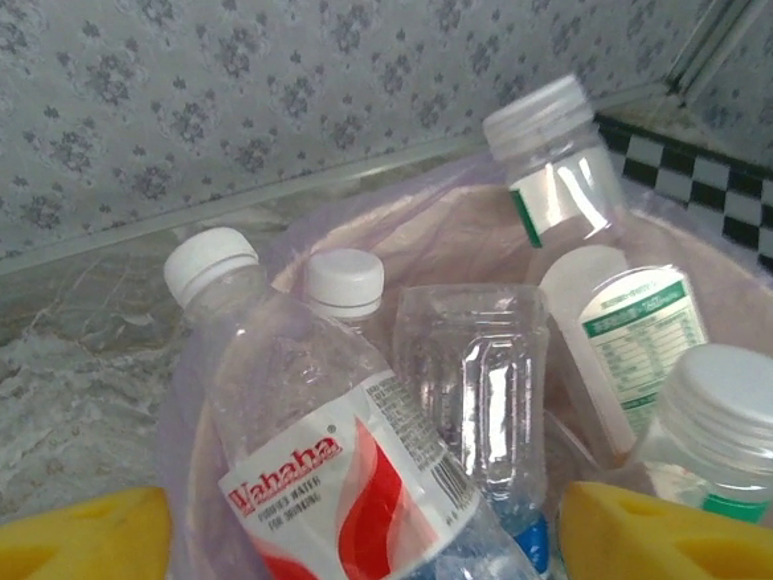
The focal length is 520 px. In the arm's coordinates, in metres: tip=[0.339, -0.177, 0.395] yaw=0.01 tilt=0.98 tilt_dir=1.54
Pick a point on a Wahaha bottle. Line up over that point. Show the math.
Wahaha bottle: pixel (319, 444)
Going straight down, the gripper lands at: (353, 547)
Error right in the image: about -0.010 m
Error up in the image: about 0.024 m
Image right, in the arm's axes = (cos(yaw), sin(yaw)) = (cos(0.01), sin(0.01)) = (1.000, 0.010)
Image up, in the arm's axes = (-sin(yaw), cos(yaw)) = (-0.010, 1.000)
Move = error right * image right + error up * image up = -0.010 * (1.000, 0.010) + 0.024 * (-0.010, 1.000) = (-0.010, 0.024) m
Target = tip + move = (0.339, -0.177) + (-0.010, 0.024) = (0.329, -0.153) m
Distance to move = sqrt((-0.010)^2 + 0.024^2) = 0.026 m
Lined up before the move (within 0.02 m)? 0.026 >= 0.02, so no
